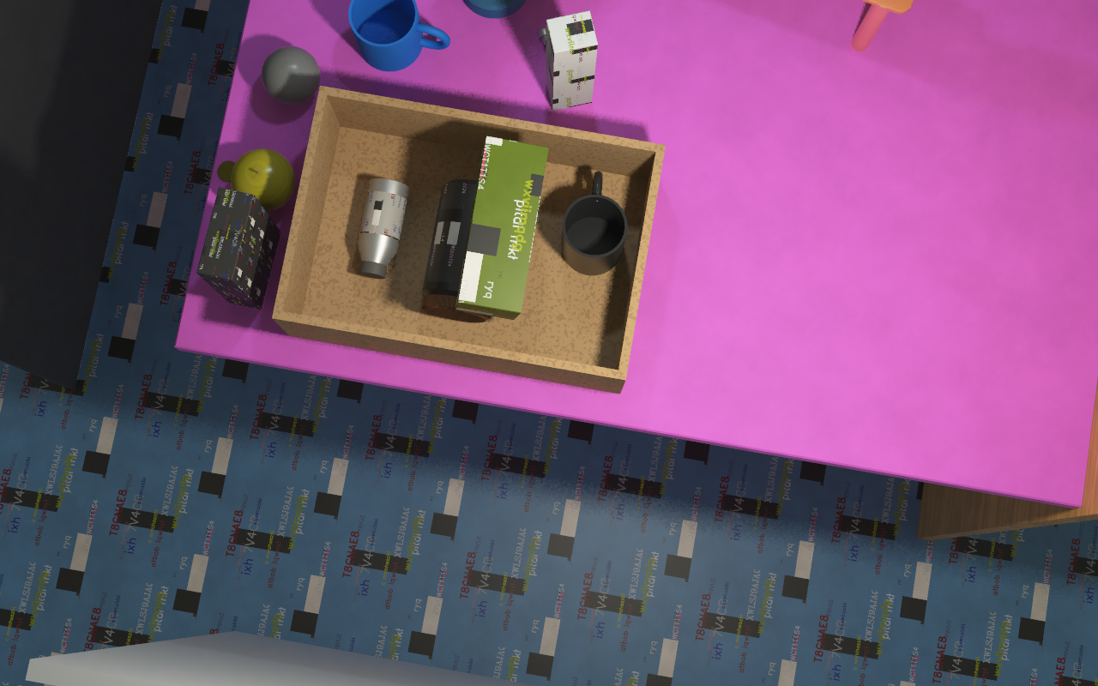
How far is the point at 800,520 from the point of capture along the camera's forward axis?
2535 millimetres

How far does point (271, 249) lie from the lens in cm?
177.6

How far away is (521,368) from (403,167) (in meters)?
0.287

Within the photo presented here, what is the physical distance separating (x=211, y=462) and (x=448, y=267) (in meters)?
0.973

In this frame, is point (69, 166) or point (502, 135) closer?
point (502, 135)

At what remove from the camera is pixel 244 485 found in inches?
99.97

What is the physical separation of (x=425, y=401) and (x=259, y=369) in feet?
0.904

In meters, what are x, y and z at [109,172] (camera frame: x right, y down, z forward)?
(-0.709, -0.275, 2.544)

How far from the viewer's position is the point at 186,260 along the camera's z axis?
2596 mm

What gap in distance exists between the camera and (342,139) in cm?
182.0

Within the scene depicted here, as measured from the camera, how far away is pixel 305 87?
1.779m

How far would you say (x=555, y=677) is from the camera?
2495 millimetres

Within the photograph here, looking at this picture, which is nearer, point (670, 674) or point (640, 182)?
point (640, 182)

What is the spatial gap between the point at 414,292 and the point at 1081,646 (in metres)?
1.341

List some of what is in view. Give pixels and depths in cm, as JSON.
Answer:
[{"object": "box", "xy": [502, 228], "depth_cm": 162.5}, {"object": "mug", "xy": [391, 33], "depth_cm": 183.9}]

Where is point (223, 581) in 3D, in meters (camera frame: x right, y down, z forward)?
(-0.519, 0.381, 2.515)

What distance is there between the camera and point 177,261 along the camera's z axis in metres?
2.596
